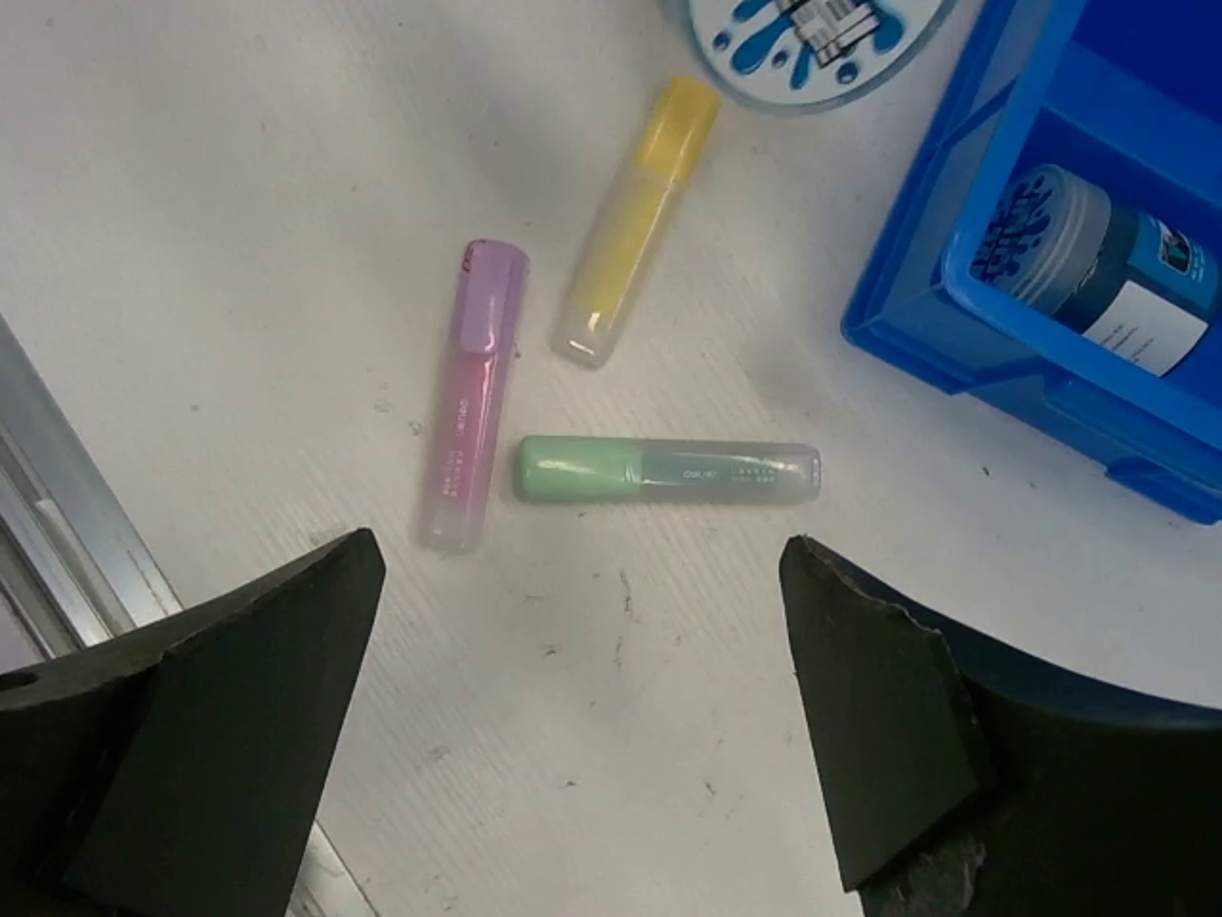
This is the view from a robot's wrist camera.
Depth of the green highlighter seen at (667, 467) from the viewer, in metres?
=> 0.284 m
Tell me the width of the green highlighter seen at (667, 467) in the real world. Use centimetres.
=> 2.3 cm
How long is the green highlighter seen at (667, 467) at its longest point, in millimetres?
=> 119 mm
